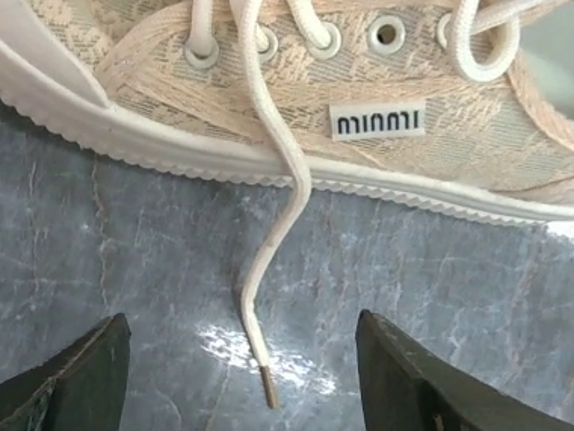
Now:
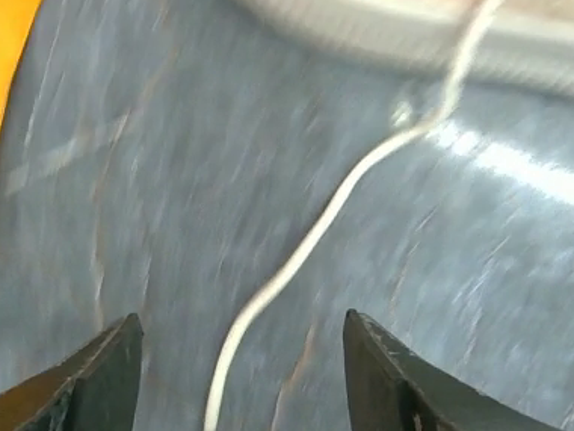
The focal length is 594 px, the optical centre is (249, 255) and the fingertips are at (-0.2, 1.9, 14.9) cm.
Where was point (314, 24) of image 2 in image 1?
[100, 141]
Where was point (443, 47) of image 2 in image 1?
[262, 174]
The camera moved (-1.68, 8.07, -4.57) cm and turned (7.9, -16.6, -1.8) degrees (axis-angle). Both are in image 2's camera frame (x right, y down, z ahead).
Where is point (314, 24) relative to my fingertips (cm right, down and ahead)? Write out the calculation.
Match in image 1: (100, 141)
Lens distortion: small
Without the rotation = (100, 141) rotated by (-7.9, 16.6, 1.8) degrees = (279, 225)
Disparity in y = 225 - 24 = 201 px
Pixels from centre = 225 - 255 = -30 px
Depth = (focal length * move down - pixels from centre * move ahead) / disparity = (594 * 8.07 - (-30) * (-4.57)) / 201 = (4793.58 - 137.1) / 201 = 4656.48 / 201 = 23.2 cm
Right of the camera = (x - centre x) * depth / focal length = (314 - 249) * 23.2 / 594 = 2.5 cm
Down from the camera = (y - centre y) * depth / focal length = (24 - 255) * 23.2 / 594 = -9.0 cm
Offset = (right, down, depth) - fingertips = (2.5, -9.0, 23.2) - (-0.2, 1.9, 14.9) = (2.7, -10.9, 8.3) cm
If I closed now, would that point be between the fingertips? no
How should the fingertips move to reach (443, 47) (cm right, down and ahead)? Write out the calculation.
Match in image 1: (262, 174)
Lens distortion: small
Without the rotation = (262, 174) rotated by (-7.9, 16.6, 1.8) degrees = (441, 258)
Disparity in y = 258 - 47 = 211 px
Pixels from centre = 258 - 255 = 3 px
Depth = (focal length * move down - pixels from centre * move ahead) / disparity = (594 * 8.07 - 3 * (-4.57)) / 211 = (4793.58 - (-13.71)) / 211 = 4807.29 / 211 = 22.8 cm
Right of the camera = (x - centre x) * depth / focal length = (443 - 249) * 22.8 / 594 = 7.4 cm
Down from the camera = (y - centre y) * depth / focal length = (47 - 255) * 22.8 / 594 = -8.0 cm
Offset = (right, down, depth) - fingertips = (7.4, -8.0, 22.8) - (-0.2, 1.9, 14.9) = (7.6, -9.9, 7.9) cm
If I closed now, would that point be between the fingertips? no
